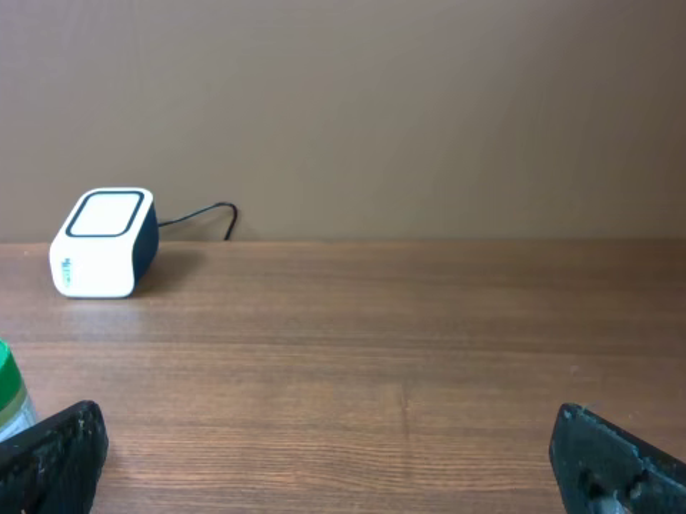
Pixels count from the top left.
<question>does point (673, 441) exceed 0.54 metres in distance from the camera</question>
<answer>No</answer>
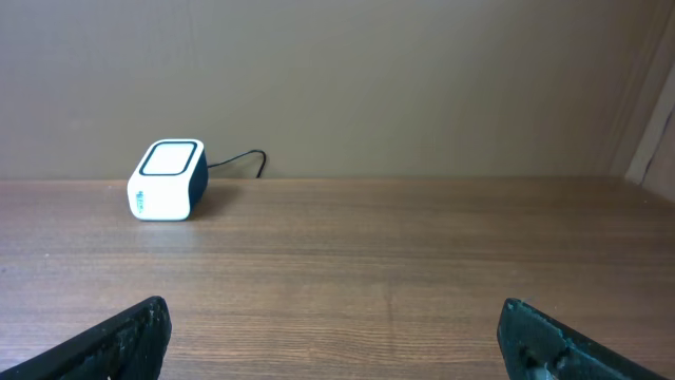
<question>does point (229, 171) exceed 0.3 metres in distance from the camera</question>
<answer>Yes</answer>
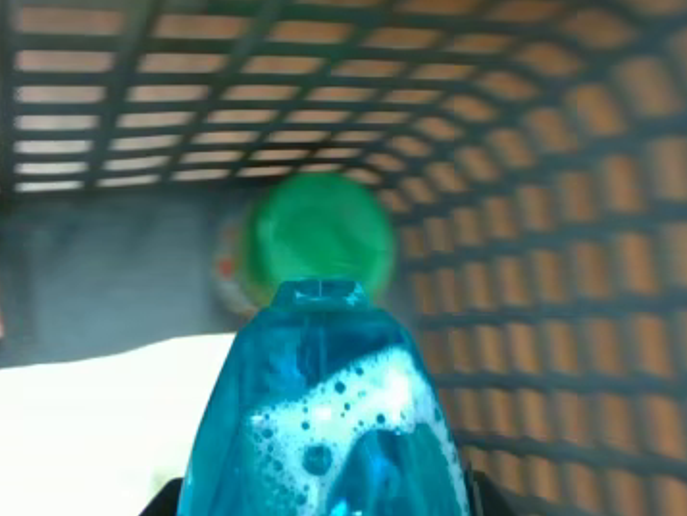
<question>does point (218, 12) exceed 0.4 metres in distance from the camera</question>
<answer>No</answer>
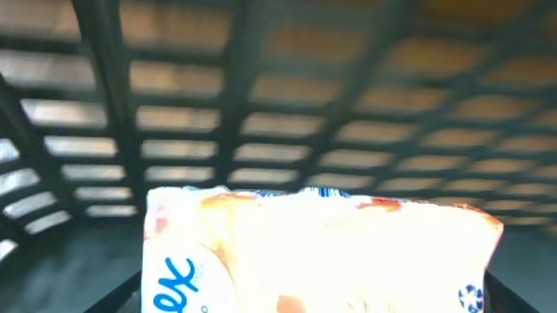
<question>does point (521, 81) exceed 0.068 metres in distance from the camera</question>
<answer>Yes</answer>
